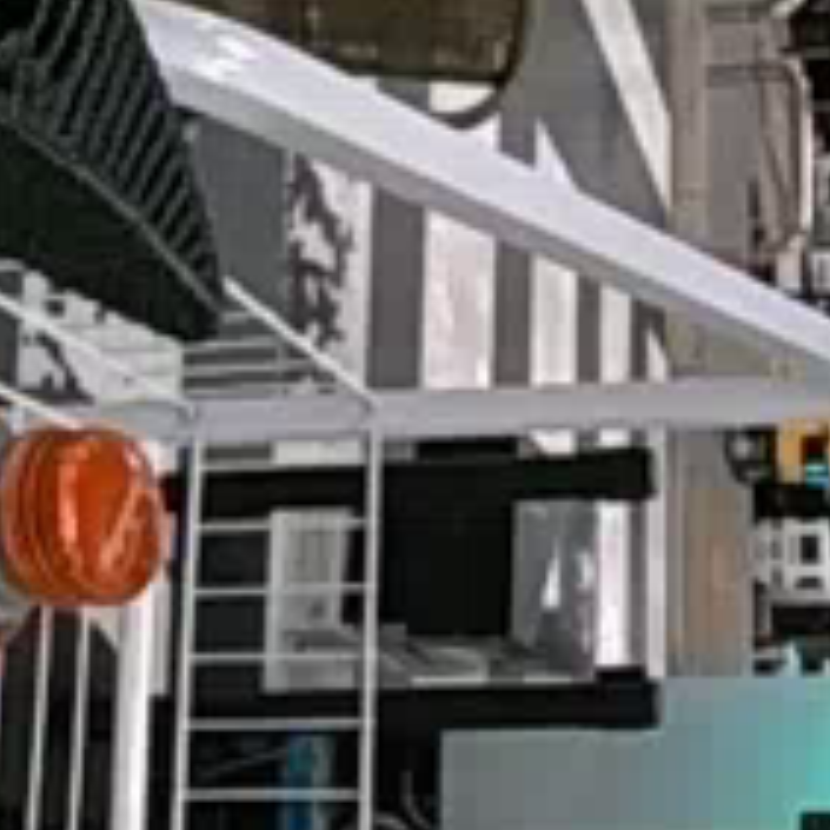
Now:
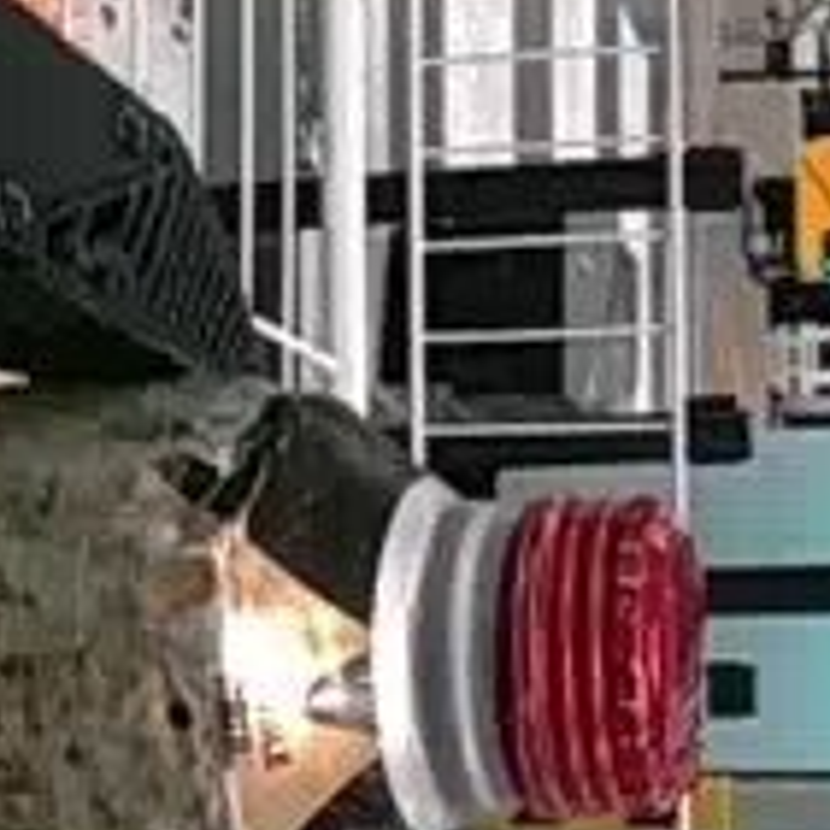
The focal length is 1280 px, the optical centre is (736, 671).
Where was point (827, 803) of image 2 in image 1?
out of view
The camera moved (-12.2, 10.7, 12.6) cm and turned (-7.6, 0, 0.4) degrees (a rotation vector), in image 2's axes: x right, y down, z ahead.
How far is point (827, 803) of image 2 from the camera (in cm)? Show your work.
Same point in image 1: out of view, so can't triangulate
Depth by eye ≈ 203.5 cm
